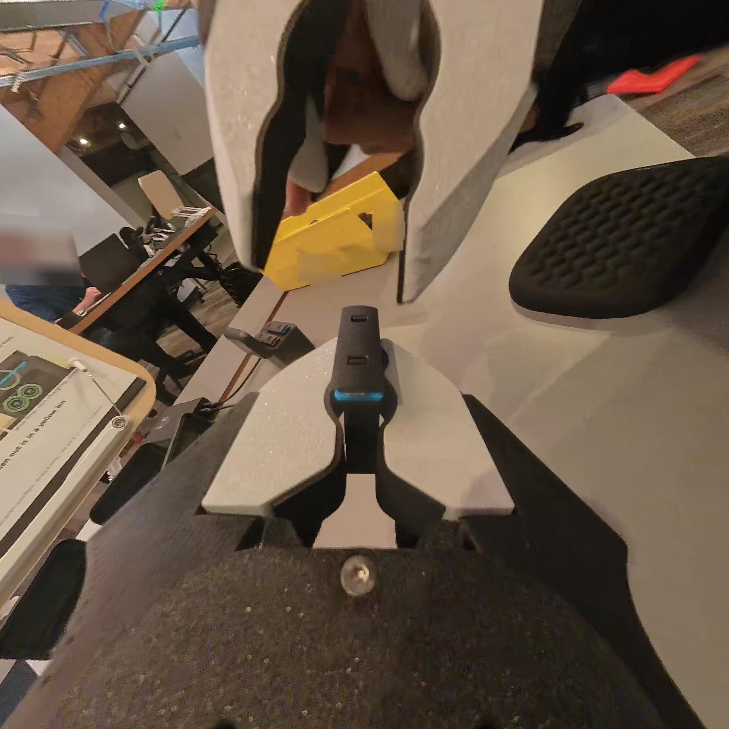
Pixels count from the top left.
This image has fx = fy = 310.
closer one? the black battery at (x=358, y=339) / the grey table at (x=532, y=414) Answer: The black battery.
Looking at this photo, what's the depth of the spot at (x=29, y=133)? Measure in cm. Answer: 362.5 centimeters.
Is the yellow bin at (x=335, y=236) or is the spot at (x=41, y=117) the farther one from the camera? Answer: The spot at (x=41, y=117).
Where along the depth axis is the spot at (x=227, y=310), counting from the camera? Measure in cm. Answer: 337.0 centimeters.
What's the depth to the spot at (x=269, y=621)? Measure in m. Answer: 0.044 meters.
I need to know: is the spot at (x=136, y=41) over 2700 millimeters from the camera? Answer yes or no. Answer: Yes.
